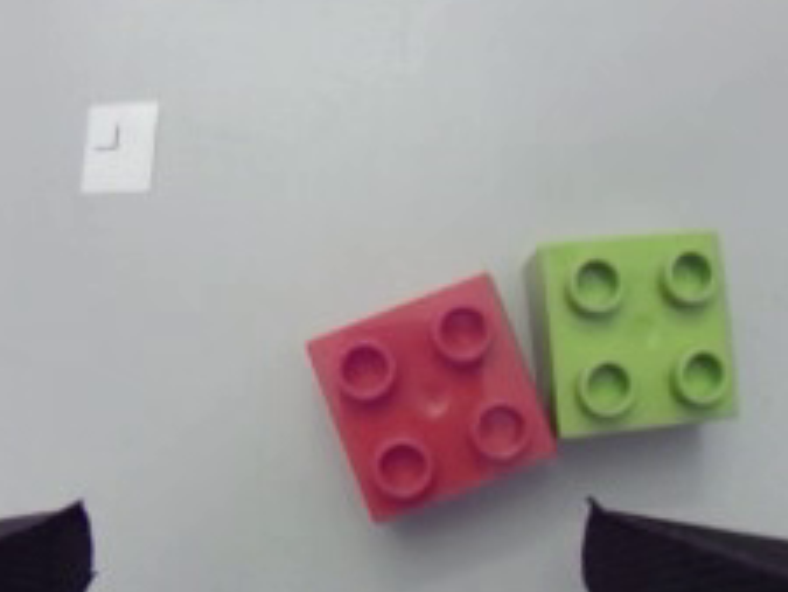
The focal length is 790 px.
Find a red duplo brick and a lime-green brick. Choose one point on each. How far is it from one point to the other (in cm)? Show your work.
Red duplo brick: at (439, 397), depth ≈ 12.2 cm
Lime-green brick: at (628, 327), depth ≈ 12.0 cm
Gap across the image ≈ 3.2 cm
Depth gap = 12.2 - 12.0 = 0.2 cm
Distance = √(gap across the image² + depth gap²) = √(3.2² + 0.2²) = 3.2 cm
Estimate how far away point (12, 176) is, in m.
0.15
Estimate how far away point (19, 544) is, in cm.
8.4
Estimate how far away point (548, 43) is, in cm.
14.5
